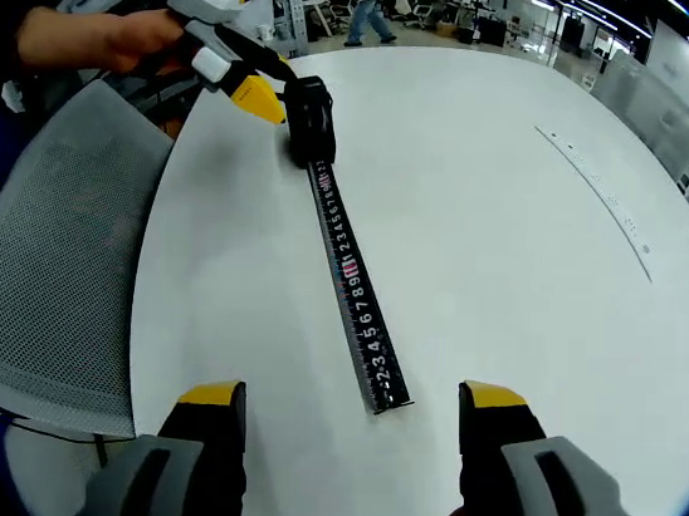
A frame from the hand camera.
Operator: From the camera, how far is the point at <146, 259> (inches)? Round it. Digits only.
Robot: 9
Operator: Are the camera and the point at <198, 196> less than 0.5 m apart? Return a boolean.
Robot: True
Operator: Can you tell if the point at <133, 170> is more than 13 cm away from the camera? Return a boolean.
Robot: True
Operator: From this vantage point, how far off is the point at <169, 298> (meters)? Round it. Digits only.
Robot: 0.21
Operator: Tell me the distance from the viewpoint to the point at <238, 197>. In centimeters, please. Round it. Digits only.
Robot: 26
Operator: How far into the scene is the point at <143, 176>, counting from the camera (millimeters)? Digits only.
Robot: 300
